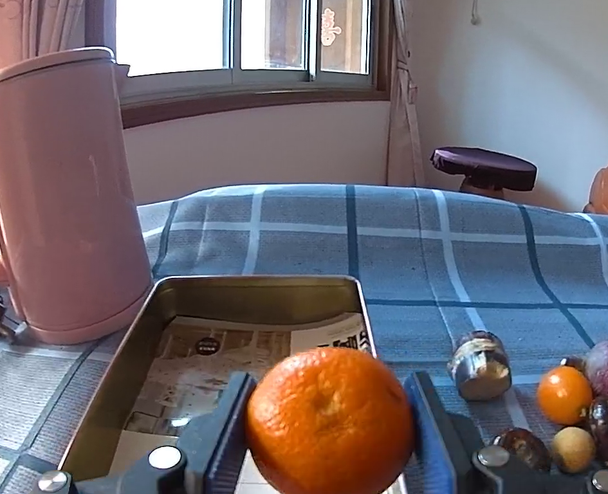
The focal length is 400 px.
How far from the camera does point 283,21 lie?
1.59 m

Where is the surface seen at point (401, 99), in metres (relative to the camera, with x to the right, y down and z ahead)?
(0.594, -0.933, 2.288)

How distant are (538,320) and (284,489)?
313 millimetres

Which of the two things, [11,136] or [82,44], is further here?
[82,44]

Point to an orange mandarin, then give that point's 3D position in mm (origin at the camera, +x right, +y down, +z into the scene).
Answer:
(330, 426), at (6, 42, 86)

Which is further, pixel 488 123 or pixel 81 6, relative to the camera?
pixel 488 123

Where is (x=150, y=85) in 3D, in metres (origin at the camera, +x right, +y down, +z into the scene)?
(-0.499, -0.526, 1.129)

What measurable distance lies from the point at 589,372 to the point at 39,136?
0.42 meters

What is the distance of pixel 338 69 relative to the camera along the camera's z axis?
2.05m

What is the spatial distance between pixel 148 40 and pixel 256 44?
0.53 meters

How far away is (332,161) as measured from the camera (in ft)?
6.46

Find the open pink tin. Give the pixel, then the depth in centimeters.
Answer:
(256, 283), 28.7 centimeters

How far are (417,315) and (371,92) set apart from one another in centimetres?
204.2

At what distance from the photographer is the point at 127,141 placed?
3.447ft

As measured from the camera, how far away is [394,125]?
236.0 cm

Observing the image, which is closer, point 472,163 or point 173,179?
point 173,179

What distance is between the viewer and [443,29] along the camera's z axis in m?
2.22

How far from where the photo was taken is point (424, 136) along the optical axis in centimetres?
255.4

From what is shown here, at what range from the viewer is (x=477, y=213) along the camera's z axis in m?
0.42
